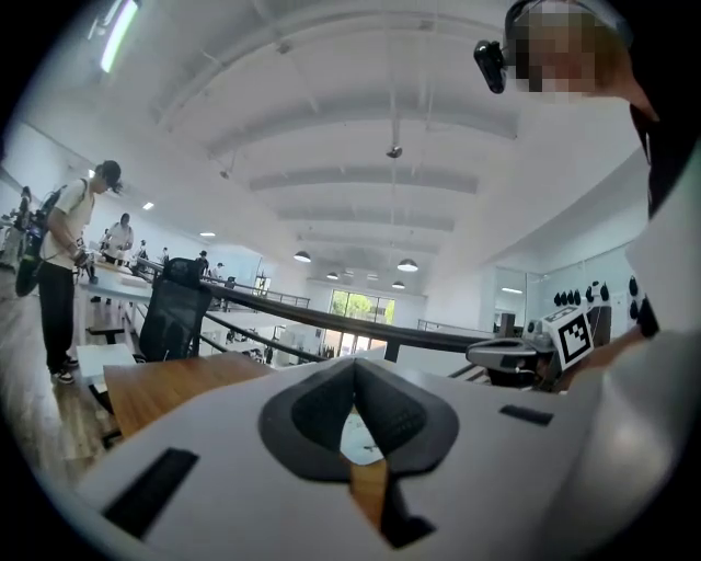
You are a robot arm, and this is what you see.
Estimate the distance from the camera to the spot at pixel (271, 159). approx. 2.84 metres
quick q: the spot at pixel (381, 165) under 2 metres from the cam? (yes/no) no
In this picture, how far from the camera is the spot at pixel (411, 215)? approx. 4.08 metres
How much distance lies between the spot at pixel (386, 242) and the spot at pixel (381, 165), point to point? approx. 2.67 metres
